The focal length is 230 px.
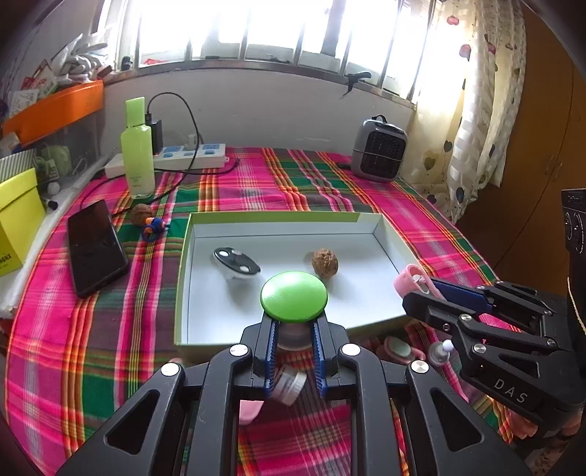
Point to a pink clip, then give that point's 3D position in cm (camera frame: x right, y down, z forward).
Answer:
(406, 280), at (7.9, 2.2, 14.2)

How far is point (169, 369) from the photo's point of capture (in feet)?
0.206

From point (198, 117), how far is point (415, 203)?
21.93 inches

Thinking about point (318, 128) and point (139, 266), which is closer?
point (139, 266)

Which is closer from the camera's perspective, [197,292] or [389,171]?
[197,292]

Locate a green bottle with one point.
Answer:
[137, 154]

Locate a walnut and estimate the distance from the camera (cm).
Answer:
(325, 261), 22.0 cm

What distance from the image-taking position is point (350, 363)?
0.072 meters

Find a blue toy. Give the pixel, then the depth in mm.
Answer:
[154, 226], 223 mm

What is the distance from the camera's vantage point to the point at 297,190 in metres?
0.362

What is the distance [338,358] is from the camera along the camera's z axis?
7.6 centimetres

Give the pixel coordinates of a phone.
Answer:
(95, 245)

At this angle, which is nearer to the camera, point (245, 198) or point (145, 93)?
point (245, 198)

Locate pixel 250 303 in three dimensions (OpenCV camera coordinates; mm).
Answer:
(-38, 49, 196)

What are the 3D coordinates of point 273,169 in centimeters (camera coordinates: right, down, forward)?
(-3.8, -15.3, 41.4)

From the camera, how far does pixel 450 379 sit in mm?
158

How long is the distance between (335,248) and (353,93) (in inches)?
20.81

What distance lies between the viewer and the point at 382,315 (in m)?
0.209

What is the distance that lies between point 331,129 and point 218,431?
2.259 ft

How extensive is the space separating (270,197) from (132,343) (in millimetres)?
260

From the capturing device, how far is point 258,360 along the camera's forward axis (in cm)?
7.5

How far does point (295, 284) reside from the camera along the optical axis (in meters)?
0.113
